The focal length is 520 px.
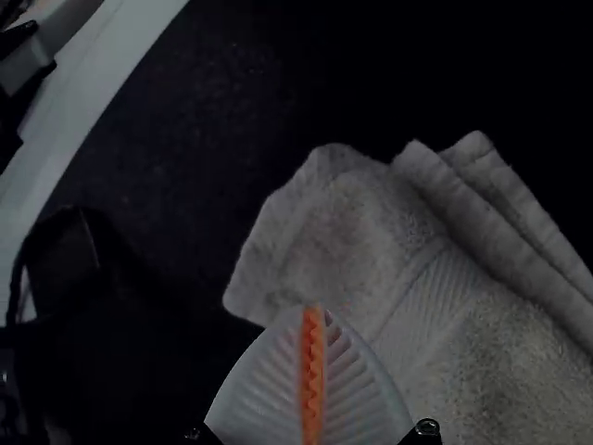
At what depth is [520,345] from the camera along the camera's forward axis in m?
0.171

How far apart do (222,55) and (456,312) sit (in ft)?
0.852

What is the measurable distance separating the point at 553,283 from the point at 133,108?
1.177 feet

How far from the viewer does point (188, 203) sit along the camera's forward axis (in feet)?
1.065

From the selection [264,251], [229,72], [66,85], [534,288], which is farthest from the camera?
[66,85]

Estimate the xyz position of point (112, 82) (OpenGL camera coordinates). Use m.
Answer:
(-0.190, 0.149, -0.457)

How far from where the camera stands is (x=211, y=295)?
0.290m

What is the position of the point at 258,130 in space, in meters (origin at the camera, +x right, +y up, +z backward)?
(-0.027, 0.061, -0.305)

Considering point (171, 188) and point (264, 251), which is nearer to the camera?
point (264, 251)

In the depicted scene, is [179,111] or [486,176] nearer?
[486,176]

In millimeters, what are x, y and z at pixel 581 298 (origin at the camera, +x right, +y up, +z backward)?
(108, -26, -170)

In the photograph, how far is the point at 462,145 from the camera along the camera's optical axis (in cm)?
21.8

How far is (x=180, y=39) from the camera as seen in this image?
398 millimetres

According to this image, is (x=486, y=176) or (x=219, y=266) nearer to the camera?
(x=486, y=176)

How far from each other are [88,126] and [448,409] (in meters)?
0.429

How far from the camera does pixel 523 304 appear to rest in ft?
0.581

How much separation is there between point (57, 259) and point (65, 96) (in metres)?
0.235

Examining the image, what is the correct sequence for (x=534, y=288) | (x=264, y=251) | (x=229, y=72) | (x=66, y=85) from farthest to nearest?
(x=66, y=85)
(x=229, y=72)
(x=264, y=251)
(x=534, y=288)

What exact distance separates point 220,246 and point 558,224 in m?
0.188

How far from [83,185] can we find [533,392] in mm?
400

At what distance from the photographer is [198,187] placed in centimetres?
32.3

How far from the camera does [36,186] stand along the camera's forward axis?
0.510 m

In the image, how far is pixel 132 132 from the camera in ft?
1.305
